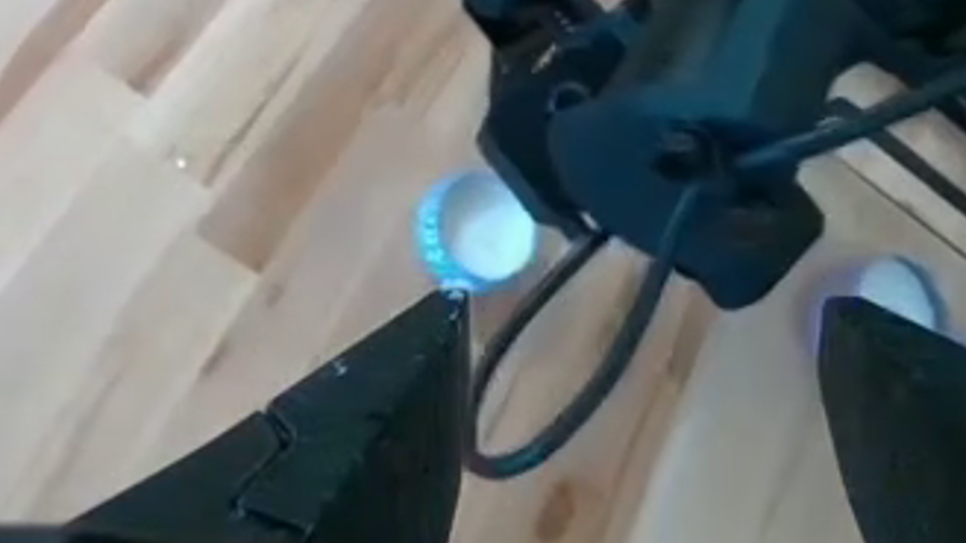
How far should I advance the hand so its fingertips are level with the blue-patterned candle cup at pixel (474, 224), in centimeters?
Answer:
~36.7 cm
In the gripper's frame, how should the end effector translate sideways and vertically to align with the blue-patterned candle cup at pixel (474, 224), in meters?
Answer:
left: 0.057 m; down: 0.134 m
